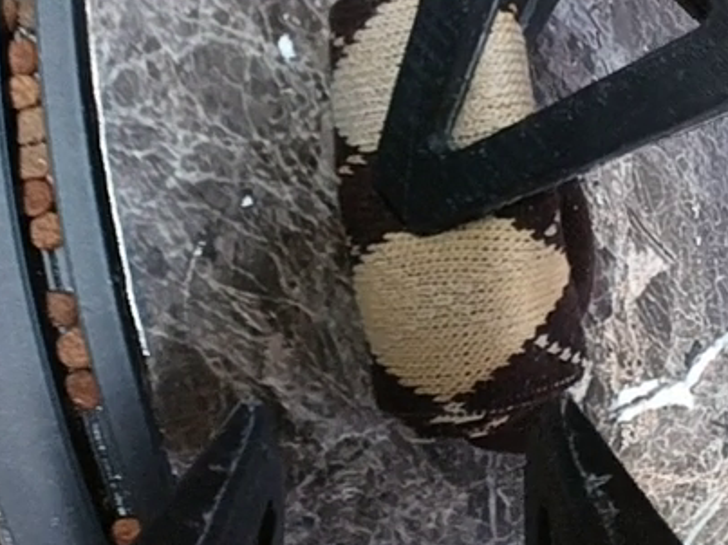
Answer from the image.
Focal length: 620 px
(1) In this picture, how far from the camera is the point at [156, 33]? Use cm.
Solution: 11.6 cm.
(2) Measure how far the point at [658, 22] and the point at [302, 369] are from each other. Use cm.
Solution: 13.6 cm.
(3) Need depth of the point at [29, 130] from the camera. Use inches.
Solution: 4.5 in.
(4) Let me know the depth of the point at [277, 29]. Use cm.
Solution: 12.3 cm.
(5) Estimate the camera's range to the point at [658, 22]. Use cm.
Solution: 15.4 cm.
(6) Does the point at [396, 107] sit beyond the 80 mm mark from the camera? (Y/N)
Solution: Y.
